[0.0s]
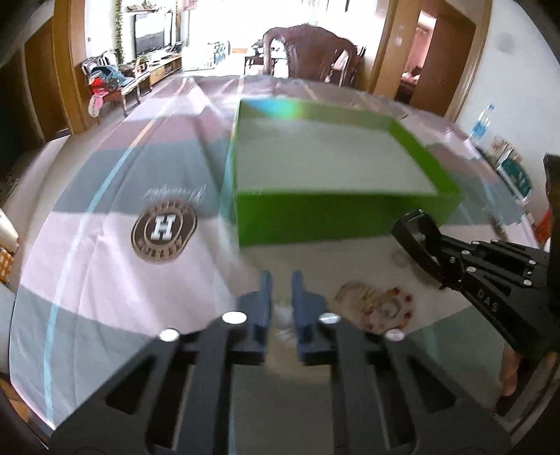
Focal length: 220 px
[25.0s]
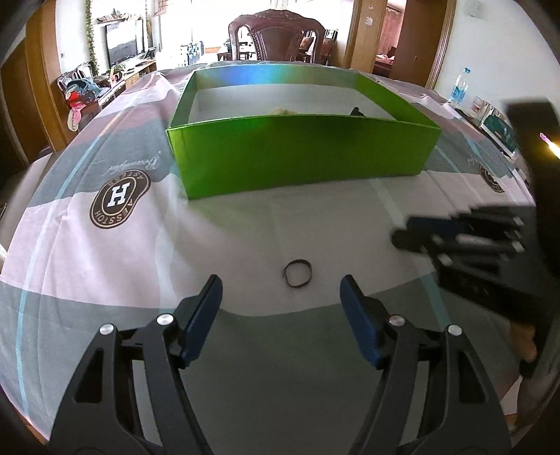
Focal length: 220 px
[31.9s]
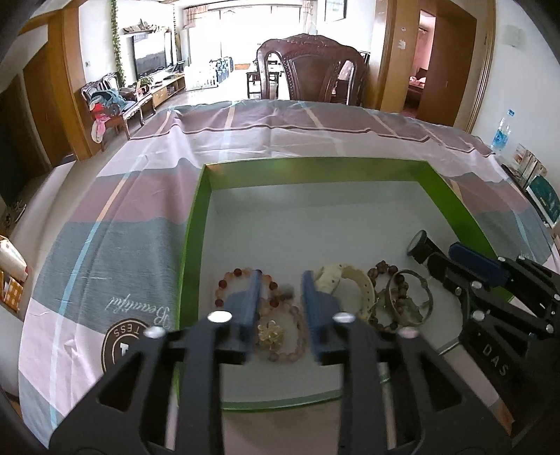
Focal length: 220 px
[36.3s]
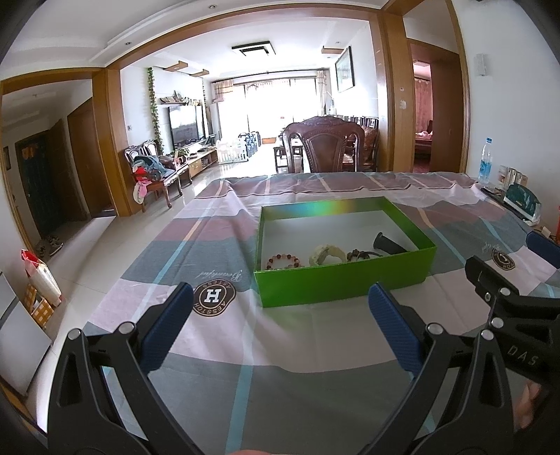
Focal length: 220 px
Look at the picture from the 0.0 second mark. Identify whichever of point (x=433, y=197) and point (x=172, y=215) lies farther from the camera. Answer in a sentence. Point (x=172, y=215) is the farther one.
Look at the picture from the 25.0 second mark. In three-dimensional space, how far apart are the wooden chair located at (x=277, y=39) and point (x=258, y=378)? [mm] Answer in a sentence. That's roughly 1126 millimeters.
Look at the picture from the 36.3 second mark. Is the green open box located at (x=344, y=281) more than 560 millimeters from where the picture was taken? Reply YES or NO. NO.
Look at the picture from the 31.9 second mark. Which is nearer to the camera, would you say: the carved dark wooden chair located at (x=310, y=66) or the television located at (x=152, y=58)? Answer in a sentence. The closer one is the carved dark wooden chair.
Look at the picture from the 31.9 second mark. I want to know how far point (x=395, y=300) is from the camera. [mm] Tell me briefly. Looks like 176 millimeters.
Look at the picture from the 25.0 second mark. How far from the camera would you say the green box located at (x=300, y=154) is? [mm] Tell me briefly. Depth: 172 millimeters.
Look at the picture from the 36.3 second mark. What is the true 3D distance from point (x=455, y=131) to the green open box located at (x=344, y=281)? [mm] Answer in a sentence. The distance is about 3239 millimeters.
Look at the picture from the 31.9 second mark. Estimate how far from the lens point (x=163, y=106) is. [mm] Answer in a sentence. I'd say 3047 millimeters.
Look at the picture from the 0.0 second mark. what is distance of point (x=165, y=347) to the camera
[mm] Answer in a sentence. Point (x=165, y=347) sits about 57 millimeters away.
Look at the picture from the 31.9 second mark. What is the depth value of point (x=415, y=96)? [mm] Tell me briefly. Depth: 2945 millimeters.
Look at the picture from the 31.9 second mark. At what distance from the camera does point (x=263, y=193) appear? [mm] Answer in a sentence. That's 236 millimeters.
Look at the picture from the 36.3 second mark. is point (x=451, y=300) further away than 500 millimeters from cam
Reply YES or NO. NO.
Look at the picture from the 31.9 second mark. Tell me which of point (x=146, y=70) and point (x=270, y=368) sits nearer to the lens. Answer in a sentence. Point (x=270, y=368) is nearer the lens.
